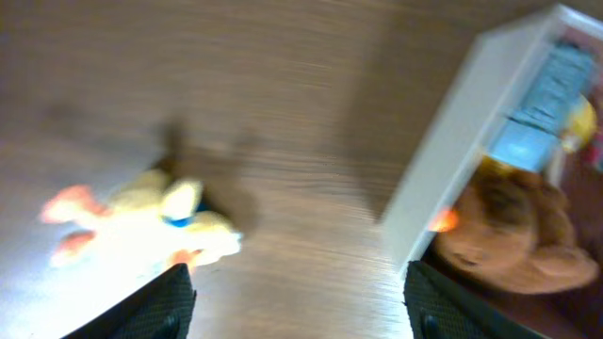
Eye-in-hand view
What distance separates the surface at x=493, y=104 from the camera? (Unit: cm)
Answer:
Roughly 20.0 centimetres.
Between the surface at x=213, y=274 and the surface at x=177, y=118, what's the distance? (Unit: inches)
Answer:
roughly 6.7 inches
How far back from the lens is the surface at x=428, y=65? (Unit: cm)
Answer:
Somewhere near 26.5 centimetres.
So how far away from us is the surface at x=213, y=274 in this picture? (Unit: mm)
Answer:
333 millimetres, roughly.
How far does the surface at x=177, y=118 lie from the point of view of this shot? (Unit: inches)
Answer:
Maybe 11.6 inches.
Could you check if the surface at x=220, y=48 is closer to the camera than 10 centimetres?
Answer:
nope
